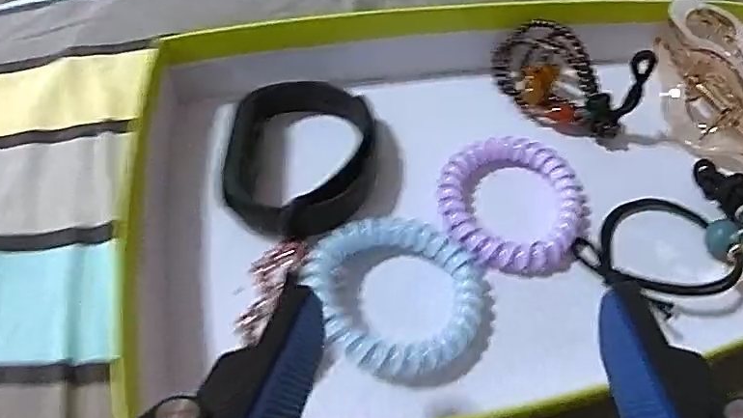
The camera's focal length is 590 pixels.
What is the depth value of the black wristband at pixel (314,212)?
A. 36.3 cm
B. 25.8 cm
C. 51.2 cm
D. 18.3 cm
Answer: D
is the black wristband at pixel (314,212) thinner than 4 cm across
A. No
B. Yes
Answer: A
